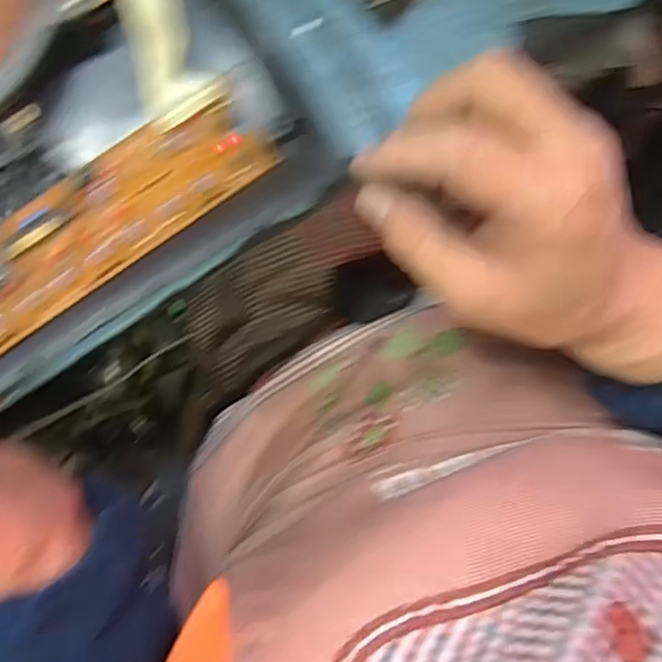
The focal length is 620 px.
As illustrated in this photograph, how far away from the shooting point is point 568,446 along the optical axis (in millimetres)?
268

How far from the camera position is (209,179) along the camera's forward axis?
29.3 cm

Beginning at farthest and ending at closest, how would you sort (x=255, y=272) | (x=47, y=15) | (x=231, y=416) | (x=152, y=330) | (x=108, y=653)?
(x=152, y=330)
(x=255, y=272)
(x=231, y=416)
(x=108, y=653)
(x=47, y=15)

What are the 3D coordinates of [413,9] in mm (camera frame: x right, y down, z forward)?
(40, -164, 310)

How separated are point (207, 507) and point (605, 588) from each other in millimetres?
277

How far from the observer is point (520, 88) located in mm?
234

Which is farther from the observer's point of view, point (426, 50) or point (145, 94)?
point (426, 50)

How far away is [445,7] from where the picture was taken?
0.308 metres

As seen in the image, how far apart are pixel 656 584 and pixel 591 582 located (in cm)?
2.3

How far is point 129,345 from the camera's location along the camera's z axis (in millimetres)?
1109

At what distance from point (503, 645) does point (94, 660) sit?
0.655ft

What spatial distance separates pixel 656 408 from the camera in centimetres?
30.8

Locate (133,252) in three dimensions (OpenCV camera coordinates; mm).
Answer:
(-97, -39, 292)

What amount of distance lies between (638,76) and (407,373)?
827 mm

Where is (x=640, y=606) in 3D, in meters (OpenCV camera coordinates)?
(0.095, 0.085, 0.212)

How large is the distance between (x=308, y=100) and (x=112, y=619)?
278mm

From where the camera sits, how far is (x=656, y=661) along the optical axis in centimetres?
20.3

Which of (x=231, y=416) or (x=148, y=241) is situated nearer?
(x=148, y=241)

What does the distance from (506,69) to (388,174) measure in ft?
0.187

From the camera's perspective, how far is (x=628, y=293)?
0.909 ft

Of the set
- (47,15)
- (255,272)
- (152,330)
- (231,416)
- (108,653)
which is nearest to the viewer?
(47,15)

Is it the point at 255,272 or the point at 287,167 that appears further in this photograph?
the point at 255,272

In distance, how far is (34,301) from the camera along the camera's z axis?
0.281m
